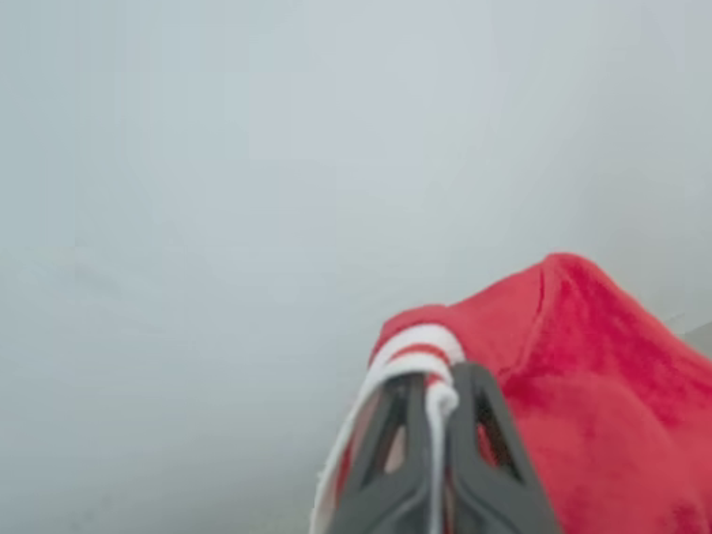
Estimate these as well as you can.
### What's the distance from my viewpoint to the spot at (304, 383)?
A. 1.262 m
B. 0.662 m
B. 0.662 m

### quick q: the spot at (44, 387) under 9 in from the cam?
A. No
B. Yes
A. No

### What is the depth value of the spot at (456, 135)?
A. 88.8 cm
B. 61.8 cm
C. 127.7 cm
B. 61.8 cm

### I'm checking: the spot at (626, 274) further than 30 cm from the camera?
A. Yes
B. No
A. Yes

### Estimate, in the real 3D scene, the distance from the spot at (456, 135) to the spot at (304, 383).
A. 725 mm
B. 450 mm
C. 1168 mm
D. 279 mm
D. 279 mm

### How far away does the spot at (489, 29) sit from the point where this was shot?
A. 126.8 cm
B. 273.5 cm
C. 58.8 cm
C. 58.8 cm

